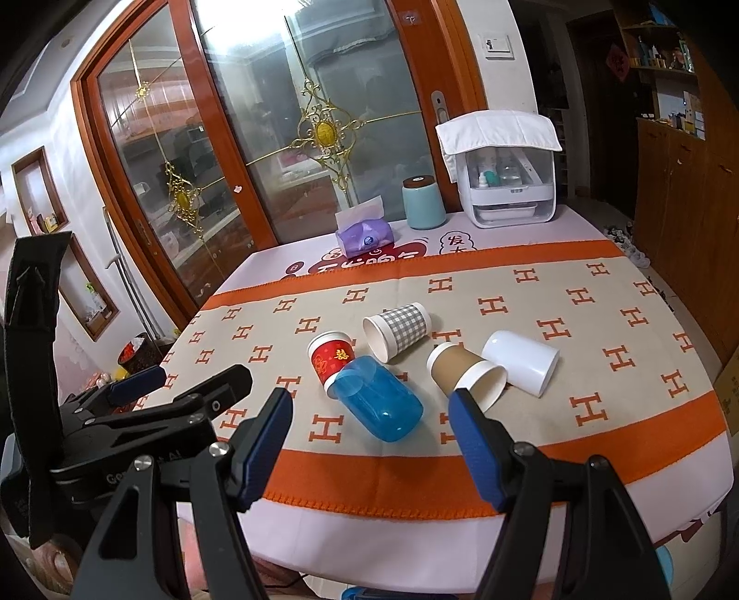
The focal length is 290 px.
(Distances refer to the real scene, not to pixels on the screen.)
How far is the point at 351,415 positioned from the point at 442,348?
14.9cm

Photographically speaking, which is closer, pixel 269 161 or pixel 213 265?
pixel 269 161

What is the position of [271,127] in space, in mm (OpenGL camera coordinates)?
(-311, 601, -708)

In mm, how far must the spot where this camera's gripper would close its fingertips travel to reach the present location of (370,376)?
208

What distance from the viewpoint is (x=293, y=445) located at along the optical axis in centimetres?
34.5

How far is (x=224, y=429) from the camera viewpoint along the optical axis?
0.388 meters

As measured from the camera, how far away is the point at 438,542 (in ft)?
0.690

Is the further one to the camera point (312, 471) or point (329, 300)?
point (329, 300)

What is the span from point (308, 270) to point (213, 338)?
305 mm

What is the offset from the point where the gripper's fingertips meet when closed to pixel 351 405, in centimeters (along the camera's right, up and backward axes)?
(-2.3, -6.9, -19.7)

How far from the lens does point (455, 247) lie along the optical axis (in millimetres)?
629

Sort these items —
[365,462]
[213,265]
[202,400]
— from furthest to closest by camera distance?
1. [213,265]
2. [365,462]
3. [202,400]

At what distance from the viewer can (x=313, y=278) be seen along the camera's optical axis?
27.04 inches

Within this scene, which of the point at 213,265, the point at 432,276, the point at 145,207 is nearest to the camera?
the point at 432,276

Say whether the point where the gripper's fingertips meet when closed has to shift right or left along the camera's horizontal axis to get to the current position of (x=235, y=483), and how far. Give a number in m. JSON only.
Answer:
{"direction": "left", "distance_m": 0.040}

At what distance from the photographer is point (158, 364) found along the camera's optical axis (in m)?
1.291

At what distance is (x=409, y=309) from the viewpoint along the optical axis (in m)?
0.410

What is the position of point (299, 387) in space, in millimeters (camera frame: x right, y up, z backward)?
(-111, -109, -425)

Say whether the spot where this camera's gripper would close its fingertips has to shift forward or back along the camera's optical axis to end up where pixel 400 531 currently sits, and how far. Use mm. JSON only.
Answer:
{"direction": "forward", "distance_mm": 101}

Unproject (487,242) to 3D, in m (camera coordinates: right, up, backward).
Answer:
(0.278, 0.177, -0.612)

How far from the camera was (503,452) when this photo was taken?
74 mm

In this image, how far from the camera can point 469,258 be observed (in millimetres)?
574

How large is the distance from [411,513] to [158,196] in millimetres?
1421

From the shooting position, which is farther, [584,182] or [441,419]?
[584,182]

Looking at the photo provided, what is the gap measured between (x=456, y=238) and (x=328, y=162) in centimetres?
46.6

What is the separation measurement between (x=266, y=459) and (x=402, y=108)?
0.868 meters

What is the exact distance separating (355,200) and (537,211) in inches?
21.96
